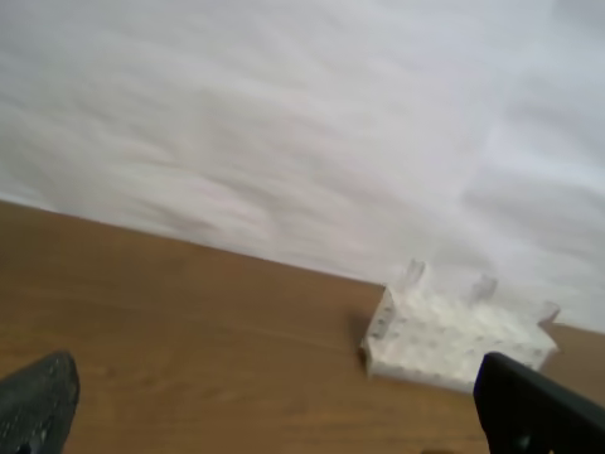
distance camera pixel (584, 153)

57.3cm.

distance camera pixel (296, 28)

48.5cm.

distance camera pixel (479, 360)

43.6cm.

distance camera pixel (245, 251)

61.4cm.

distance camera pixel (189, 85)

50.7cm.

